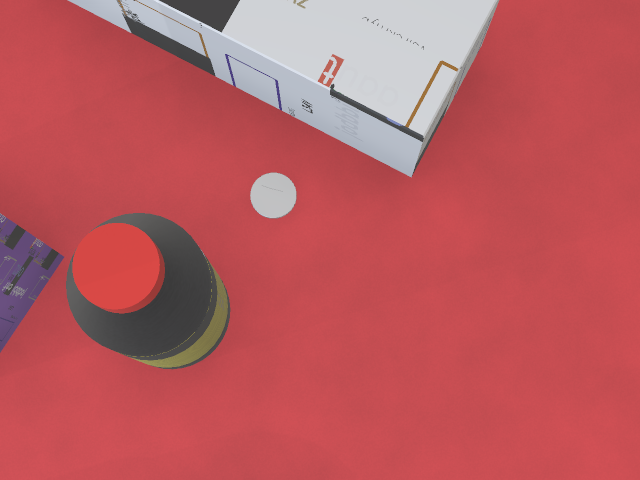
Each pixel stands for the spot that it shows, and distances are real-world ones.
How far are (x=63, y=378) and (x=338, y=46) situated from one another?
199 mm

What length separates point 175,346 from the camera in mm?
454

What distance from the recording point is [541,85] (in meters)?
0.564

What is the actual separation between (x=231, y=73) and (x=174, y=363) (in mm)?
136

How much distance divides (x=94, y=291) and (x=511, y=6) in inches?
10.75

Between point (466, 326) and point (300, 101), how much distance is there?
5.08 inches

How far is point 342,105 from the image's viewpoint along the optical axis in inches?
19.56

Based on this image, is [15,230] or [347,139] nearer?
[15,230]

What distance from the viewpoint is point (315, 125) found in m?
0.553

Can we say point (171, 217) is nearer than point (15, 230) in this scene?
No

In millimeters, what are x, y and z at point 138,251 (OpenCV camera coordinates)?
(-62, 4, 404)

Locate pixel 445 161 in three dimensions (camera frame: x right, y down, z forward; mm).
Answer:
(60, -37, 558)

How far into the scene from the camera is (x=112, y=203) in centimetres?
55.6

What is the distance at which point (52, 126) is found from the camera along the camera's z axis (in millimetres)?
562

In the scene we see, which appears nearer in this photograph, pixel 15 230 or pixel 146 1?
pixel 15 230

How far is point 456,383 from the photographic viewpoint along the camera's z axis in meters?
0.541

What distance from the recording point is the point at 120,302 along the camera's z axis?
401mm
